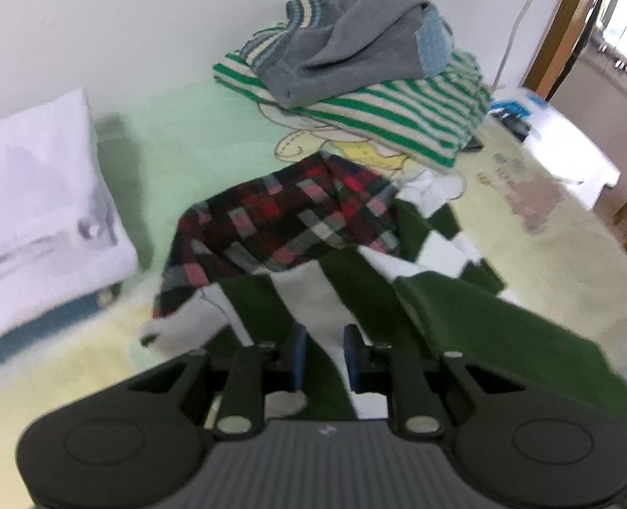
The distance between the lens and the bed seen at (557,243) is 10.3 inches.
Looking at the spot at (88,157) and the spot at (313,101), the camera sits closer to the spot at (88,157).
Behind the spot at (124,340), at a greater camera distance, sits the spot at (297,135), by 5.0 inches.
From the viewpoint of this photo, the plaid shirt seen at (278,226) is 9.1 inches away.
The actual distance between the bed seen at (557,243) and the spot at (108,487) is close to 14.5 inches.
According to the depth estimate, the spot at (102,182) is 7.0 inches from the camera.
